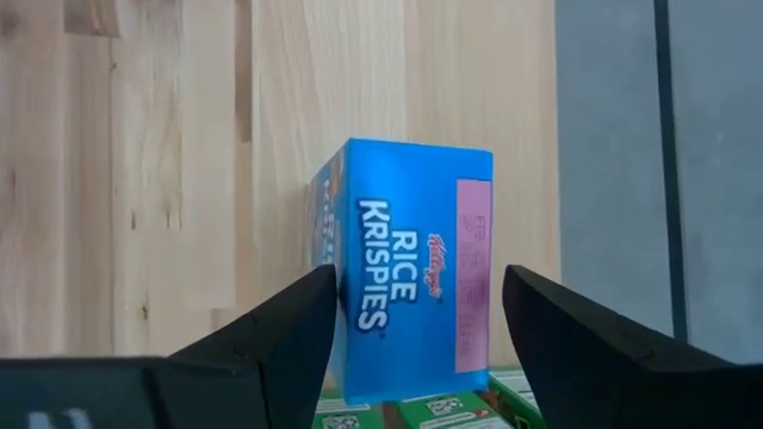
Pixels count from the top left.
Input: lateral offset of the blue cereal box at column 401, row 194 from the gripper fingers (m)?
Output: 0.007m to the left
Input: From this vantage point, how far off is the blue cereal box?
A. 0.172m
B. 0.105m
C. 0.283m
D. 0.064m
Output: B. 0.105m
